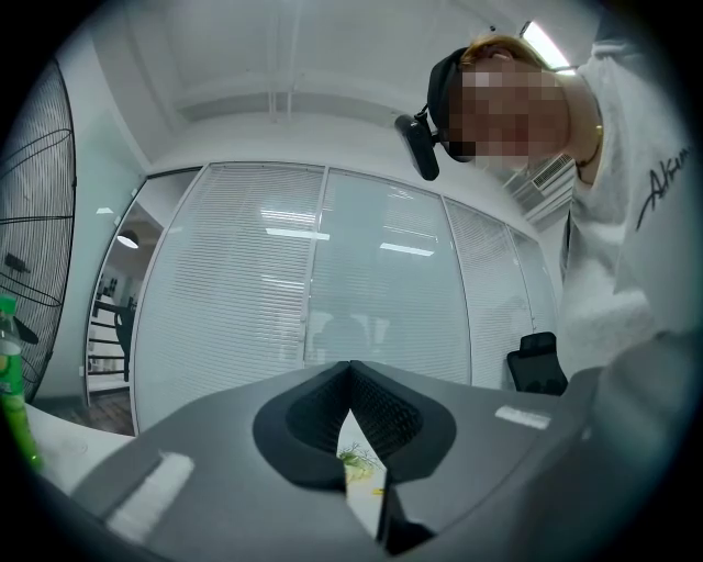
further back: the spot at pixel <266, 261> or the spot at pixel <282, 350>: The spot at pixel <266, 261>.
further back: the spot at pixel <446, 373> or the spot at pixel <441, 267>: The spot at pixel <441, 267>.
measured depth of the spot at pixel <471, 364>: 93.3 cm.
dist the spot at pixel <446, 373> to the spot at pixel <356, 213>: 123.1 cm.
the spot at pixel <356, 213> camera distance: 112.3 cm.
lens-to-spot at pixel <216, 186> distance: 98.1 cm.
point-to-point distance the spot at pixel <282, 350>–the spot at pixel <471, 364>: 121.5 cm.
